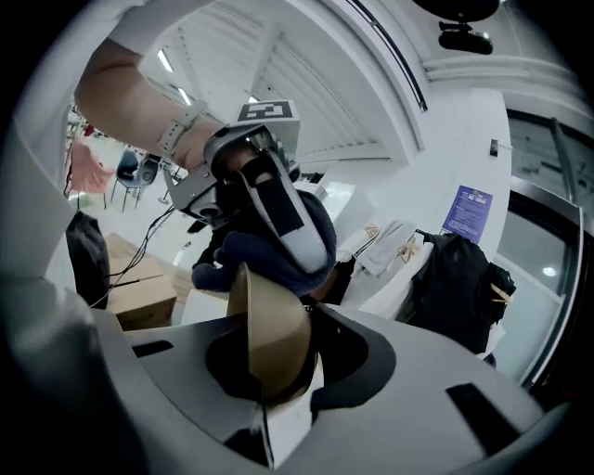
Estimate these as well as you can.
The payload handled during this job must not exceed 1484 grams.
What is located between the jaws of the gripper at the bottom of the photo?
A tan, curved, bowl-like object

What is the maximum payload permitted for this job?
1484 grams

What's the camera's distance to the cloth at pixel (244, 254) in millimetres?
96

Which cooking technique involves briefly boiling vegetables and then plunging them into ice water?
Blanching

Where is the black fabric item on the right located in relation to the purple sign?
The black fabric item is below the purple sign.

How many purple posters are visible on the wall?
One

